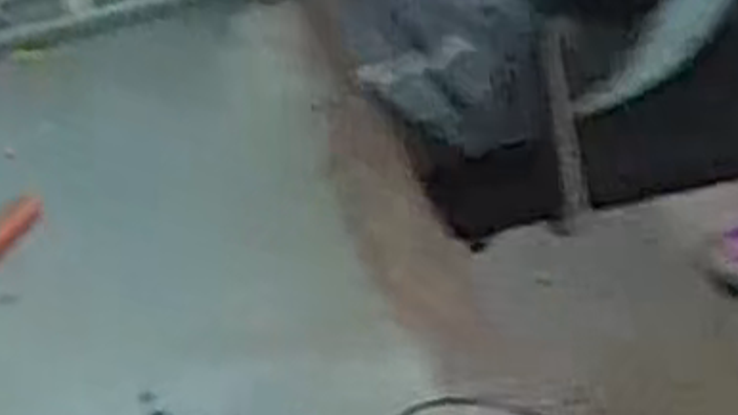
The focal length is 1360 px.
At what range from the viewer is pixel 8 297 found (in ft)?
2.13

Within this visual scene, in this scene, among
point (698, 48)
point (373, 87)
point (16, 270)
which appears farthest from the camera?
point (698, 48)

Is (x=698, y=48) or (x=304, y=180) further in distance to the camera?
(x=698, y=48)

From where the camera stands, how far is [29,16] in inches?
32.56

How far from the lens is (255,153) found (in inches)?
28.58

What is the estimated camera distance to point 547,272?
155.6 cm

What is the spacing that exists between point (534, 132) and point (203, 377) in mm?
458

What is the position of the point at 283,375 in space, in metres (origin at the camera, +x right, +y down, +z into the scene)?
(-0.036, 0.070, 0.568)

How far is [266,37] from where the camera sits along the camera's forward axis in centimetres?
79.2

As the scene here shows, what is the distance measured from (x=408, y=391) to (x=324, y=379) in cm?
3.6

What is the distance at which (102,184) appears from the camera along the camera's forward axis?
27.73 inches

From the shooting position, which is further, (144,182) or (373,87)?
(373,87)

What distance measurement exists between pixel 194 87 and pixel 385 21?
0.19m

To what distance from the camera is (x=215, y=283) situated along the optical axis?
649mm

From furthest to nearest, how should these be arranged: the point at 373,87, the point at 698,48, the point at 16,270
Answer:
the point at 698,48 > the point at 373,87 > the point at 16,270

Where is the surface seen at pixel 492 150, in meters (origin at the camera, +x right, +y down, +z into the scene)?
(0.089, -0.041, 0.980)

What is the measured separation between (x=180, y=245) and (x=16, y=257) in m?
0.08

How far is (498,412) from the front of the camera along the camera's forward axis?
1.756ft

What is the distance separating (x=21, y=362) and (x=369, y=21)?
39.7 centimetres

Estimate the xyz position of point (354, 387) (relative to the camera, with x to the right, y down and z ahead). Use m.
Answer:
(-0.006, 0.074, 0.561)

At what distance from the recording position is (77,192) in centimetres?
70.2

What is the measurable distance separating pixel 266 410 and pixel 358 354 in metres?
0.05
